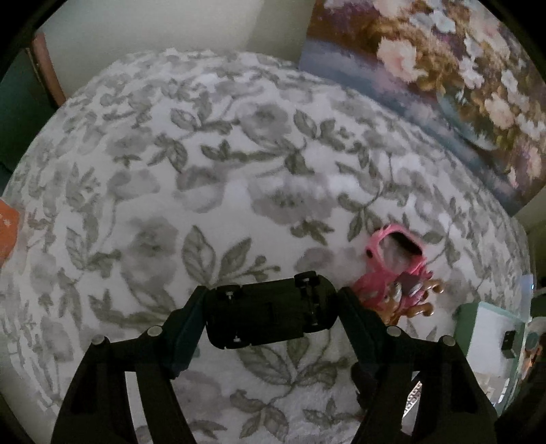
Point <366, 287> appears at a camera distance of 13.4 cm.
Of the two, point <100, 281> and point <309, 71>, the one nearest the camera is point <100, 281>.
The range from the camera to point <339, 135> is 22.1 cm.
